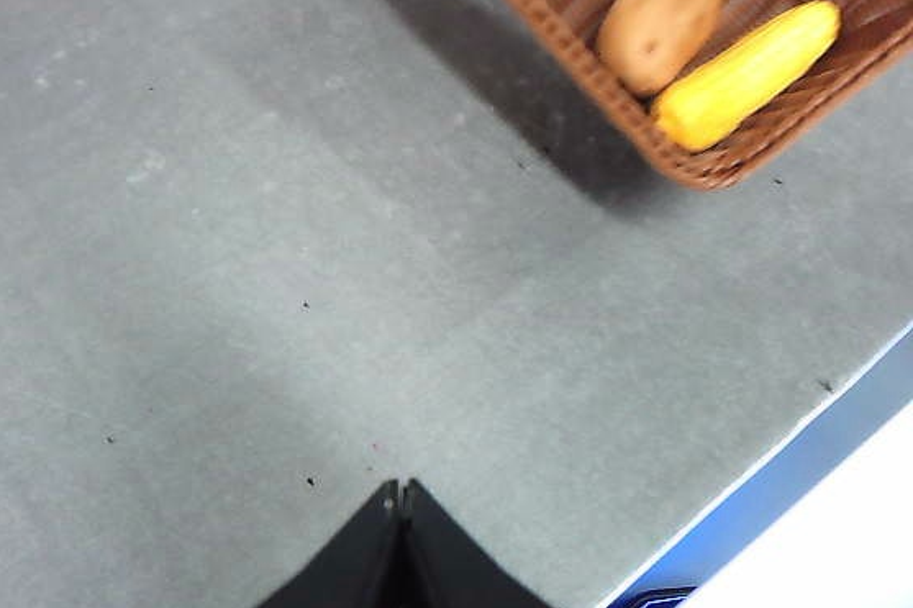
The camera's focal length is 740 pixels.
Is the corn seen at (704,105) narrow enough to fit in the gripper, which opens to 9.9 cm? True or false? True.
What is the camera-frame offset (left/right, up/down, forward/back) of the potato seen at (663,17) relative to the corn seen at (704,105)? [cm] 1.6 to the left, 6.1 up, 2.3 forward
